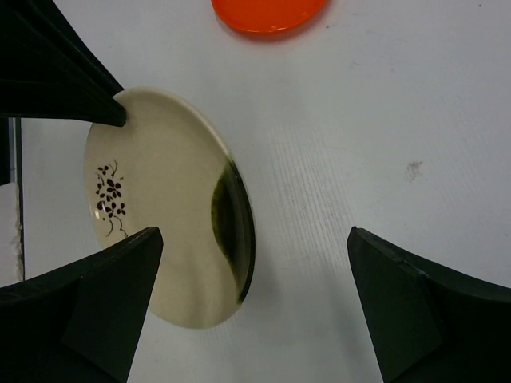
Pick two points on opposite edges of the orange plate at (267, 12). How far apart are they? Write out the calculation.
True size ~ 11.2 cm
Opposite edges: (219, 18), (312, 18)
Size in the image = 312 - 219 = 93 px
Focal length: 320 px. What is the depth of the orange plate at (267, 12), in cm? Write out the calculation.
Distance from the camera = focal length * true size / size in the image = 320 * 11.2 / 93 = 38.5 cm
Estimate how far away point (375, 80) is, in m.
0.334
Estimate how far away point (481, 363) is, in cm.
6.2
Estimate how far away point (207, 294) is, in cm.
19.4
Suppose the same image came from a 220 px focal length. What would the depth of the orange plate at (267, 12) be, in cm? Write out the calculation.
Distance from the camera = focal length * true size / size in the image = 220 * 11.2 / 93 = 26.5 cm
